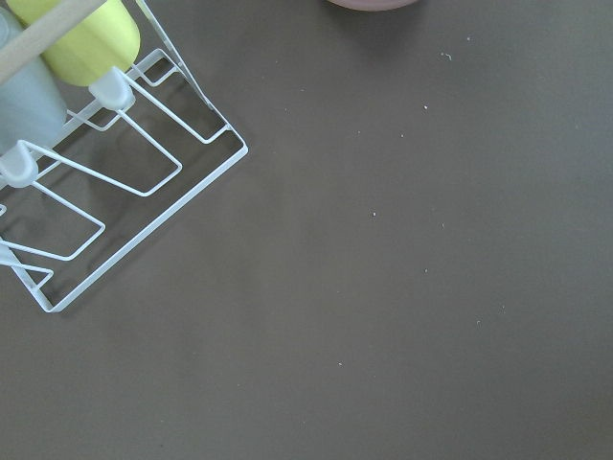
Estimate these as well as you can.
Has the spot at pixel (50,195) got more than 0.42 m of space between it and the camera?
No.
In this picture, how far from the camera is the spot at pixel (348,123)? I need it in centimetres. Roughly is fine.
41 cm.
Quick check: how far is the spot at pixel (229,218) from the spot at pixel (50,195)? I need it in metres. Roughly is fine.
0.14 m.
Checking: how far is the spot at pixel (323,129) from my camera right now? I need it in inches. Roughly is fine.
16 in.
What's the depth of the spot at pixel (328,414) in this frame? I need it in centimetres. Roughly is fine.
37 cm.
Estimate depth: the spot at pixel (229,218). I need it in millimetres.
401 mm.
